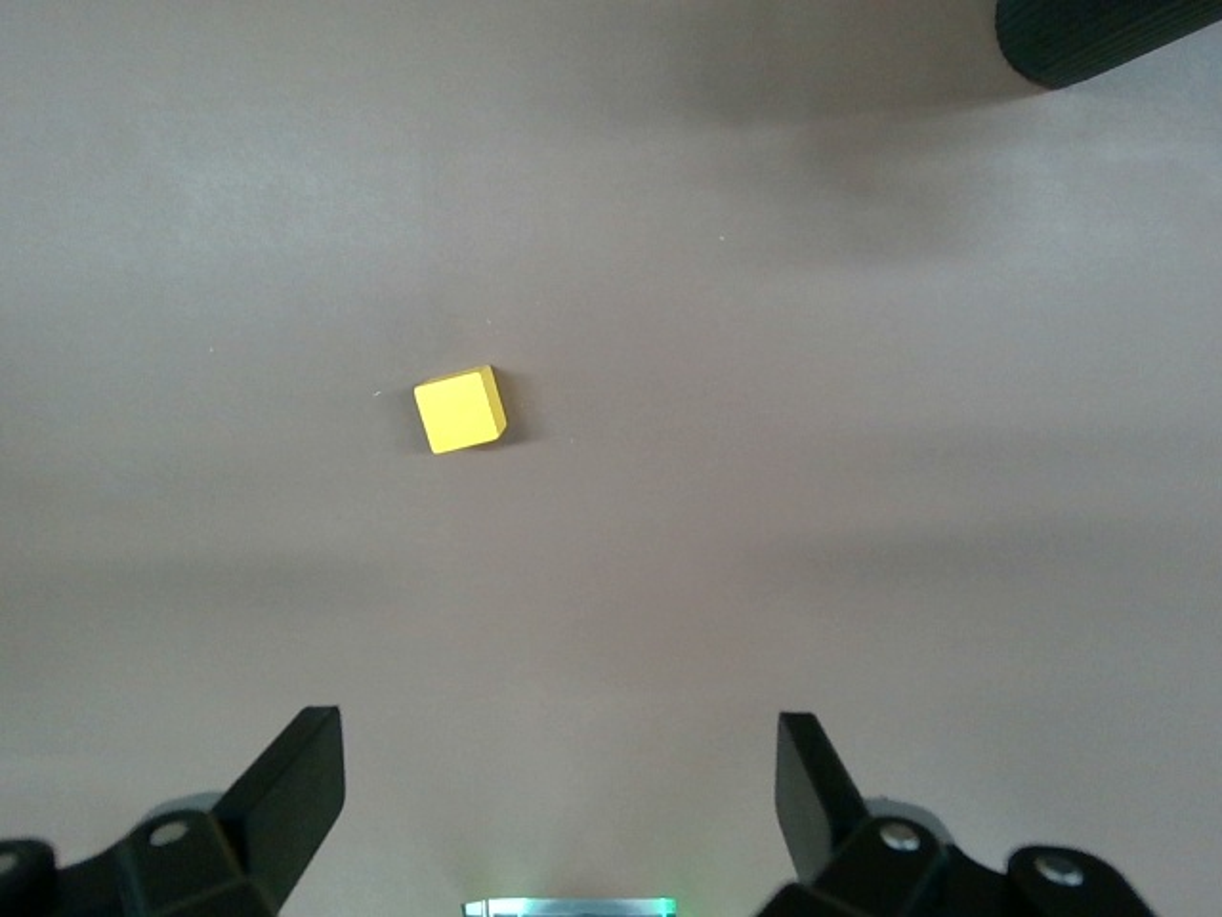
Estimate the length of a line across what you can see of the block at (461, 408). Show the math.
Physical size ≈ 5.2 cm
Edges: (452, 376), (472, 447)
Apparent size = √((472 − 452)² + (447 − 376)²) = 74 px
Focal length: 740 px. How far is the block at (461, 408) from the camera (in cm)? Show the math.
Distance = focal length × physical size / apparent size = 740 × 5.2 / 74 = 52.0 cm
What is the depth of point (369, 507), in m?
0.588
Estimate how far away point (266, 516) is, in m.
0.592
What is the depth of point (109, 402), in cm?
57.2
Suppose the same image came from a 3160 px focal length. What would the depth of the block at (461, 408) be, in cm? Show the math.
Distance = focal length × physical size / apparent size = 3160 × 5.2 / 74 = 222.1 cm
